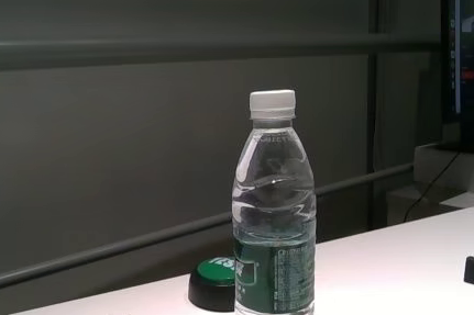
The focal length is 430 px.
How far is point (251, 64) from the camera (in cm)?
111.1
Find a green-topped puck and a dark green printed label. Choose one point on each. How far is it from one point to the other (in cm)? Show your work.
Green-topped puck: at (210, 288), depth ≈ 45.9 cm
Dark green printed label: at (274, 276), depth ≈ 30.7 cm
Difference in the image plane ≈ 5.1 cm
Depth difference = 45.9 − 30.7 = 15.2 cm
Distance = √(difference in the image plane² + depth difference²) = √(5.1² + 15.2²) = 16.0 cm
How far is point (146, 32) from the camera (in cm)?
94.3
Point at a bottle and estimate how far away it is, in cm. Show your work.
Position in the image: (274, 210)
Opposite edges: (234, 239), (315, 239)
Apparent size = 315 − 234 = 81 px
Actual size ≈ 5.8 cm
Depth = focal length × actual size ÷ apparent size = 430 × 5.8 ÷ 81 = 30.8 cm
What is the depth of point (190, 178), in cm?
108.4
